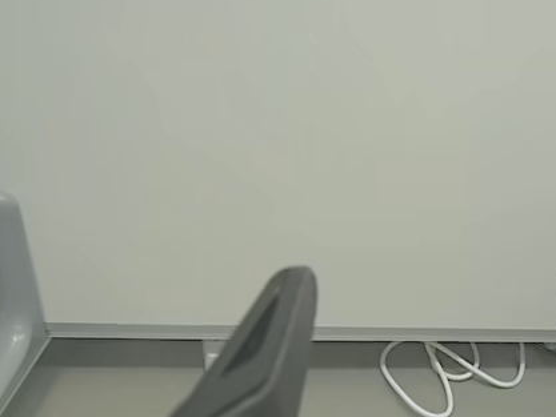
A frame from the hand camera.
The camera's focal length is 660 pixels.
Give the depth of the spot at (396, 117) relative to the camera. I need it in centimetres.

67.8 cm

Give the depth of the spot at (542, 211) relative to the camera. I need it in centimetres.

70.6 cm

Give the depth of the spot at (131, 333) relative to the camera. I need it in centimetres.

83.5 cm

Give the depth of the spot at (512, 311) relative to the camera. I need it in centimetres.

77.1 cm

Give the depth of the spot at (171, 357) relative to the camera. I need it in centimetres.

89.3 cm

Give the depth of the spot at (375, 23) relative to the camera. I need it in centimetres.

63.7 cm

